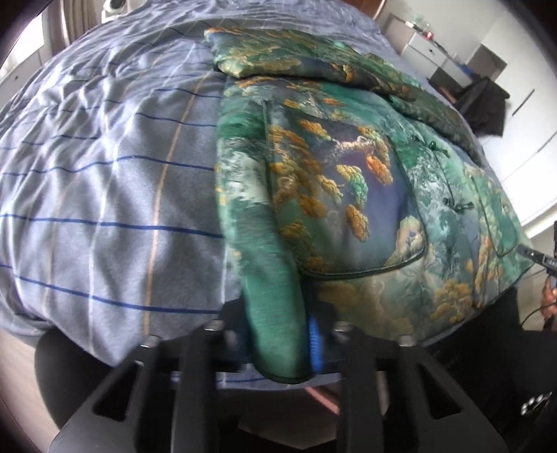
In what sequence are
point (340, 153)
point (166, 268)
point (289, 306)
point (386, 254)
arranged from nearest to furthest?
1. point (289, 306)
2. point (166, 268)
3. point (386, 254)
4. point (340, 153)

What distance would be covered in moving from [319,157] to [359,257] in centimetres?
8.0

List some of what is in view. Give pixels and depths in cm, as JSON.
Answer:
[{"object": "green brocade jacket", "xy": [348, 181], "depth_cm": 15.4}, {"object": "grey-blue striped duvet", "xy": [104, 181], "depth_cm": 13.2}]

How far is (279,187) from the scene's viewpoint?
0.432 feet

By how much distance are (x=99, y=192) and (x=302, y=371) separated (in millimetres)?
187

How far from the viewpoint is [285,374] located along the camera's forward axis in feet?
0.255

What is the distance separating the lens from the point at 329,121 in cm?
18.1

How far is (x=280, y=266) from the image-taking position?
0.094m

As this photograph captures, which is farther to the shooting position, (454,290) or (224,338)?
(454,290)

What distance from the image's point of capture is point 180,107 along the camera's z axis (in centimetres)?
17.2

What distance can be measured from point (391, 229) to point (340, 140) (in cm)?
8.8

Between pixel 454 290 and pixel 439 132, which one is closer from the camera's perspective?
pixel 454 290

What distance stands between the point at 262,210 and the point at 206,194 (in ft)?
0.176

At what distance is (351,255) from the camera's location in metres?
0.132

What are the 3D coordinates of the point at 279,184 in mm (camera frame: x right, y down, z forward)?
(2, -29, 133)

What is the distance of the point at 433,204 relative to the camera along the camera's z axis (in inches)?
6.90

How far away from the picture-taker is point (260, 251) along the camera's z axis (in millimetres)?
97

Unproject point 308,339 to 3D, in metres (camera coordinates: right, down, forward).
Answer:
(0.014, 0.047, 0.085)
